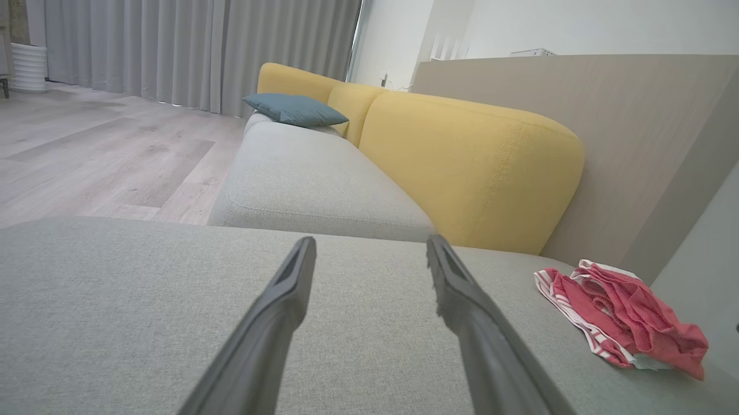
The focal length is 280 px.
depth of the spot at (441, 53) = 5.8 feet
spatial distance the spot at (119, 23) to the spot at (243, 84) = 4.1 feet
lens-to-spot at (268, 372) distance = 0.2 feet
the spot at (483, 358) range from camera = 0.2 feet
distance from camera to the spot at (355, 76) = 10.4 feet
sensor-to-spot at (243, 84) distance = 10.7 feet
the spot at (367, 114) camera distance = 5.3 feet
